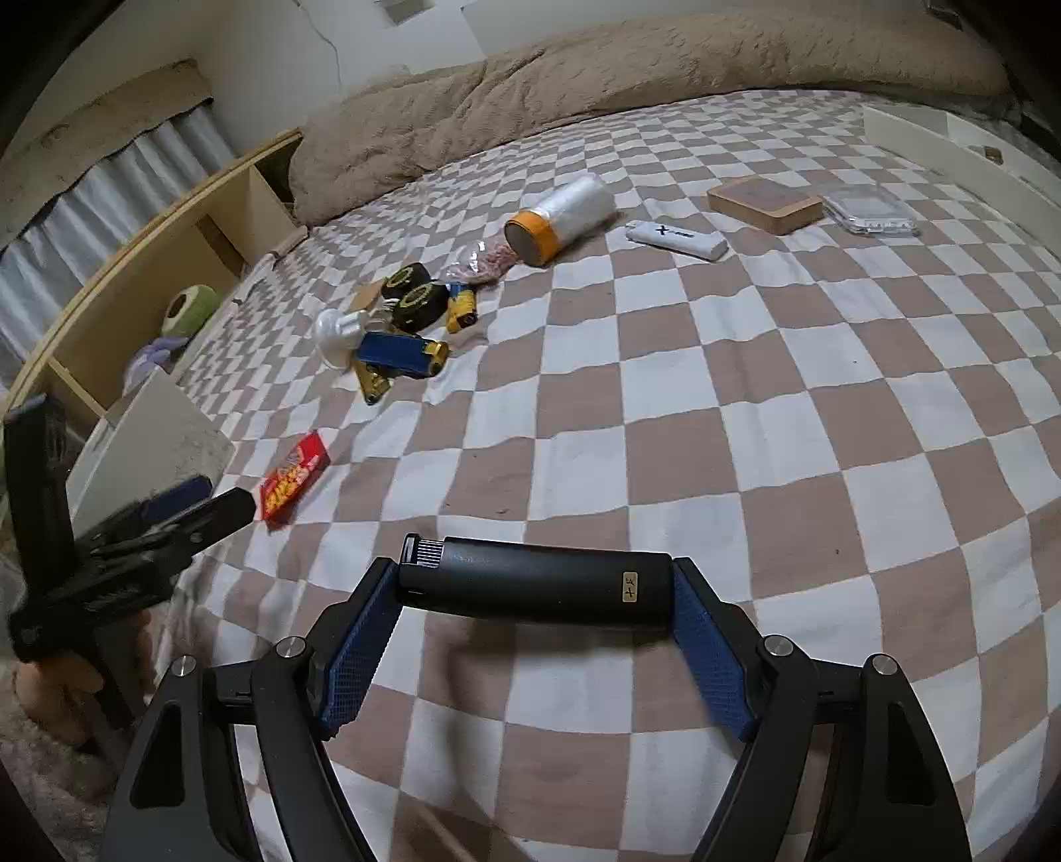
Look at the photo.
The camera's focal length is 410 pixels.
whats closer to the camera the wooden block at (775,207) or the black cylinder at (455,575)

the black cylinder

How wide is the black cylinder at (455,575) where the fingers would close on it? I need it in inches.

around 0.8 in

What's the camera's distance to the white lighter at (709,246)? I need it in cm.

around 20.6 cm

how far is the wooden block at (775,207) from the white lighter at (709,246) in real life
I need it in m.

around 0.073 m

